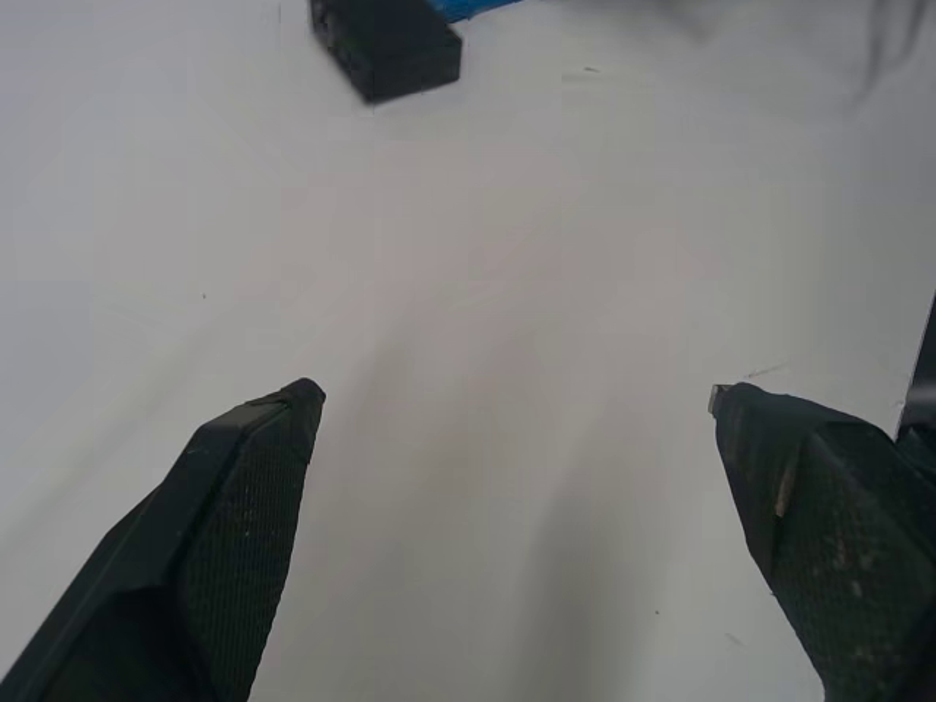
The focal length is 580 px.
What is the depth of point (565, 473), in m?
0.159
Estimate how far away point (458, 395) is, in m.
0.167
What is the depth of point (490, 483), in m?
0.155
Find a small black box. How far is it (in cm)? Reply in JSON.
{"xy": [395, 47], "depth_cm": 22.2}
